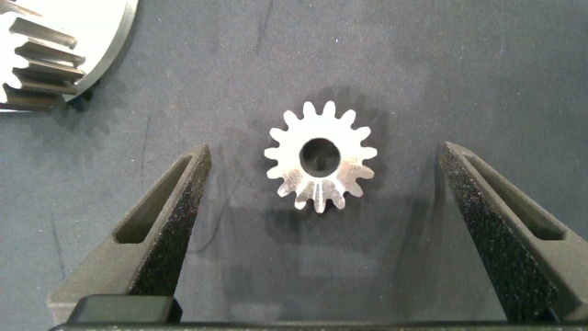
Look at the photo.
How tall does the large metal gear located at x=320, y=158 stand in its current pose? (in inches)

1.1 inches.

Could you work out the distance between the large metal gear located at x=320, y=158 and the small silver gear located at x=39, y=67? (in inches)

4.5 inches.

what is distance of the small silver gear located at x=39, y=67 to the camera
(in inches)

4.4 inches.

